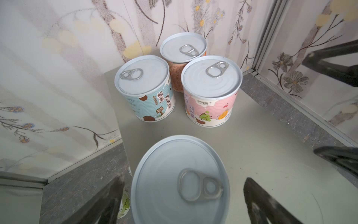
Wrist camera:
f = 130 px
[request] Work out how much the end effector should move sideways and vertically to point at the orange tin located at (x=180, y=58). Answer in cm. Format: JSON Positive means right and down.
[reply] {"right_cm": -0.2, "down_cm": -7.0}
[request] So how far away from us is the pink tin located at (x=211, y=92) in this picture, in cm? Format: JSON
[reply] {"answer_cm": 14.3}
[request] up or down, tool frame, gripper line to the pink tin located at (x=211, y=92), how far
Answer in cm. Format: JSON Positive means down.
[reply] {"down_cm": -4.0}
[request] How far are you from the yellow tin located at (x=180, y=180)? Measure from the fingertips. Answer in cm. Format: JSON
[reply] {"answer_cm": 0.6}
